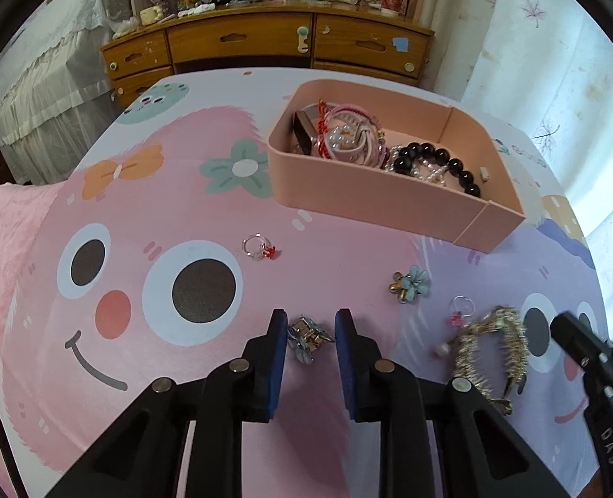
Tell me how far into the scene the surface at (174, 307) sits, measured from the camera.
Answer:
13.7 centimetres
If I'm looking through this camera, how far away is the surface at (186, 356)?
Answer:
12.3 centimetres
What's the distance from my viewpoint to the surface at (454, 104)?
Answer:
30.1 centimetres
